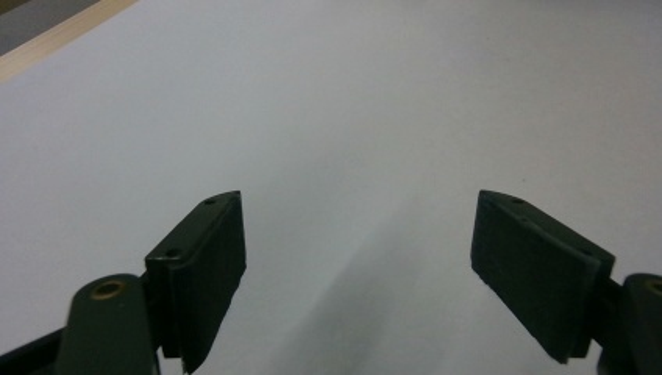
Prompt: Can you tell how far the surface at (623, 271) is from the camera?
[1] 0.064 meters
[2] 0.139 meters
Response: 2

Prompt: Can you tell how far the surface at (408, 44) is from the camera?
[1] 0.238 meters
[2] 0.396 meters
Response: 1

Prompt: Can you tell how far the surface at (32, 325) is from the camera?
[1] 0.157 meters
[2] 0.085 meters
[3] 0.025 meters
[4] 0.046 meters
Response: 1

